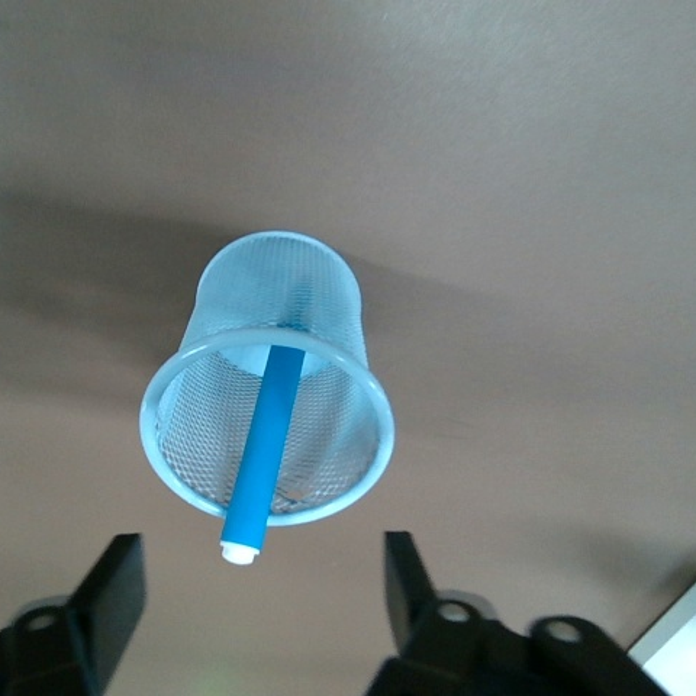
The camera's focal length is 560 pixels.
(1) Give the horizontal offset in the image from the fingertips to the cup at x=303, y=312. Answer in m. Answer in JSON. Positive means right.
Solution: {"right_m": 0.012}
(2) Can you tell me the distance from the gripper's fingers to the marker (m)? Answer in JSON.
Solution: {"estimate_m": 0.049}
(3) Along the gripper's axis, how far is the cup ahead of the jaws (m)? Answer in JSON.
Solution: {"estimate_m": 0.046}
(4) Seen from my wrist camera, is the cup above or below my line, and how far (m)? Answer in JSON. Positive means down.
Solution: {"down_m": -0.068}
